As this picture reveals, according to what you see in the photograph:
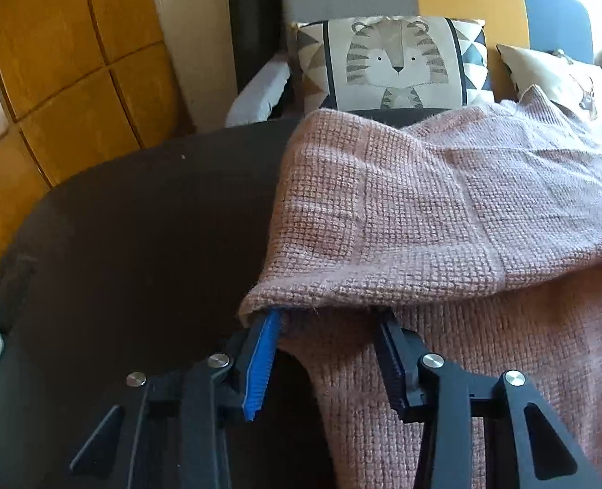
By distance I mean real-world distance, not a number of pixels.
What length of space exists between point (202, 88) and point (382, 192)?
3.793ft

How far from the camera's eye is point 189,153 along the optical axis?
0.943 ft

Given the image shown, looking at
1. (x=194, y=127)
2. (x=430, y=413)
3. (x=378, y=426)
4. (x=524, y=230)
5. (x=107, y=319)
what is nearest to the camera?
(x=430, y=413)

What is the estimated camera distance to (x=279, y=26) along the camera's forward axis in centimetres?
65.5

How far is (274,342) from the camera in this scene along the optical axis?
0.10 meters

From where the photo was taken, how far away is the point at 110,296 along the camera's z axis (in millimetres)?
176

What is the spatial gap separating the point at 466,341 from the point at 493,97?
801 millimetres

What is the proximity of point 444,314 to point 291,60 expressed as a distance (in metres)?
0.73

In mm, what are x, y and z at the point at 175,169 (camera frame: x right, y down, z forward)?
(-133, -77, 271)

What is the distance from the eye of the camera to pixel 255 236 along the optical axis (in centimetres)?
18.7

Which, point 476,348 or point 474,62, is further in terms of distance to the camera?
point 474,62

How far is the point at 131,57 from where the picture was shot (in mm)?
670

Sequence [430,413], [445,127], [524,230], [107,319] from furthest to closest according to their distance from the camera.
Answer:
[445,127] → [107,319] → [524,230] → [430,413]

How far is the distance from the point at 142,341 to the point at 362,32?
2.333 feet

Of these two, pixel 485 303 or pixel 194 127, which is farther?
pixel 194 127

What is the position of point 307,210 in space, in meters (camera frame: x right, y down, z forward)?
(0.003, -0.016, 0.135)

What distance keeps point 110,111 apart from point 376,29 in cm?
76.8

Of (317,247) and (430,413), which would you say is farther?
(317,247)

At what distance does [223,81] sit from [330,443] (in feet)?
3.93

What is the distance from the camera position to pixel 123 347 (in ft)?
0.48

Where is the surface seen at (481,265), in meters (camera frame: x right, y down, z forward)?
(0.074, 0.010, 0.100)

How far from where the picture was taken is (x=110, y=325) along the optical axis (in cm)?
15.9

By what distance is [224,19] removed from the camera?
2.563 ft
